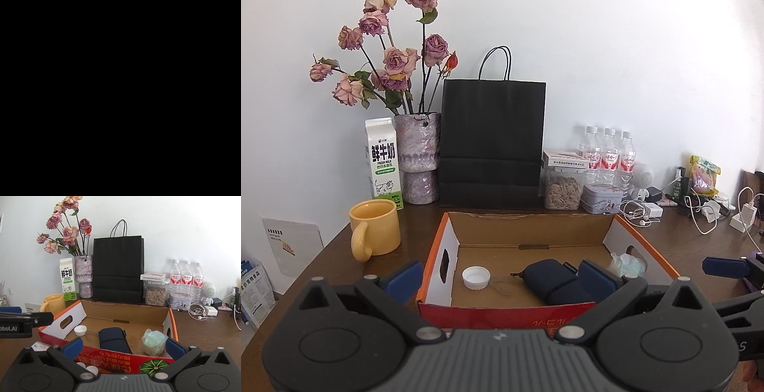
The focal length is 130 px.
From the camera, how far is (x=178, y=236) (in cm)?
56.9

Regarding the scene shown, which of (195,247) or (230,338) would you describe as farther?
(195,247)

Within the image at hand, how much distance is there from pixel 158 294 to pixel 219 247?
1.480 feet

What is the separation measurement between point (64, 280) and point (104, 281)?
21.7 centimetres

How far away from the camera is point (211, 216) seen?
46.7cm

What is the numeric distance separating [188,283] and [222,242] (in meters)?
0.34

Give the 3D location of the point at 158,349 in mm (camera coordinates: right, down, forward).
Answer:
(84, 120, 253)

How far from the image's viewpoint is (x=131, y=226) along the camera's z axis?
2.052 ft

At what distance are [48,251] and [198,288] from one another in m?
0.79

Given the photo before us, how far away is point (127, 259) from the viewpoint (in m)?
0.58

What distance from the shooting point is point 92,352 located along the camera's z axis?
0.22 m

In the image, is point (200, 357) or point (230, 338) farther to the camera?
point (230, 338)

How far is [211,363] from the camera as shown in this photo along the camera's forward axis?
53 millimetres

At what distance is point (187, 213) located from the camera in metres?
0.51

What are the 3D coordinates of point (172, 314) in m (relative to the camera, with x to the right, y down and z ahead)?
(0.146, 0.057, 0.335)

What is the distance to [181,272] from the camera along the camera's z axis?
59.0 cm

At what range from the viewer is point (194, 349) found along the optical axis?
0.247 feet

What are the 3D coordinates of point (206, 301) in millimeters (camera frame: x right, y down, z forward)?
(453, 27, 563)

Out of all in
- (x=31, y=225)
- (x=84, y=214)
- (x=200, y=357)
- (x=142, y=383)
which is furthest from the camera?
(x=31, y=225)

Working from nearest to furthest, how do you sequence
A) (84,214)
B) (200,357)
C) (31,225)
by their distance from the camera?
(200,357)
(84,214)
(31,225)

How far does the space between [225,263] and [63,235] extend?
84.9cm

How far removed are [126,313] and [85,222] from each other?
0.45 meters

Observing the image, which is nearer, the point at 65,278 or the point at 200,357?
the point at 200,357
